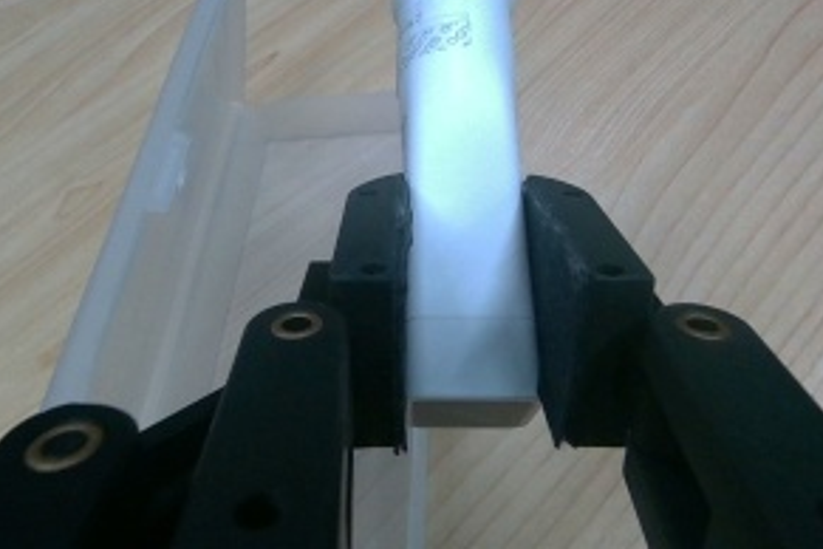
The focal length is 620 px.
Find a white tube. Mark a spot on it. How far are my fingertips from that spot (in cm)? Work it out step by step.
Where the fingertips would meet: pixel (459, 250), depth ≈ 11.4 cm
White tube: pixel (470, 343), depth ≈ 9.0 cm
Forward = object depth - fingertip depth = 9.0 - 11.4 = -2.4 cm
Right of the fingertips ≈ 0.0 cm
Down from the fingertips ≈ 1.2 cm
Distance = √(forward² + right² + down²) = √((-2.4)² + 0.0² + 1.2²) = 2.7 cm
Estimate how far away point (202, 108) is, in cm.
15.7
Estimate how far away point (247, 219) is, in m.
0.221
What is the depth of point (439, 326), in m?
0.091
